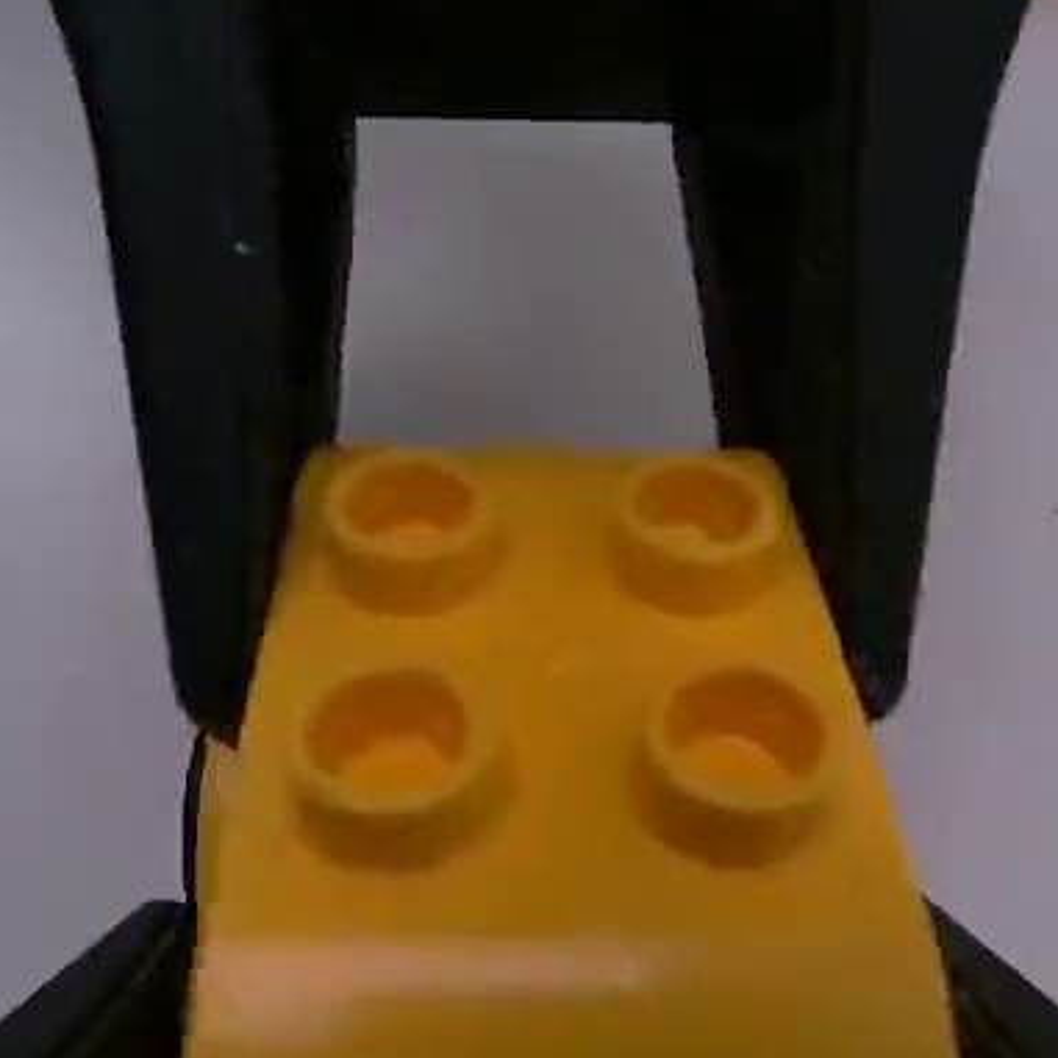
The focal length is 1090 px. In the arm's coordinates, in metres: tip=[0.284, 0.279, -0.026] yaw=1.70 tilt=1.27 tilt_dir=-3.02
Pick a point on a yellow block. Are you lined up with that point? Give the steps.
Yellow block: pixel (565, 934)
Going straight down, the gripper lands at: (541, 959)
Error right in the image ≈ 0.000 m
Error up in the image ≈ -0.021 m (measured parallel to the ground, though from here the point appears above the landing spot)
Image right, in the arm's axes = (cos(yaw), sin(yaw)) = (cos(1.70), sin(1.70)) = (-0.129, 0.992)
Image up, in the arm's axes = (-sin(yaw), cos(yaw)) = (-0.992, -0.129)
Move = error right * image right + error up * image up = 0.000 * (-0.129, 0.992) + (-0.021) * (-0.992, -0.129) = (0.021, 0.003) m
Target = tip + move = (0.284, 0.279) + (0.021, 0.003) = (0.305, 0.282) m
Length of the move = sqrt(0.021^2 + 0.003^2) = 0.021 m
Lined up (within 0.02 m)? 0.021 >= 0.02, so no
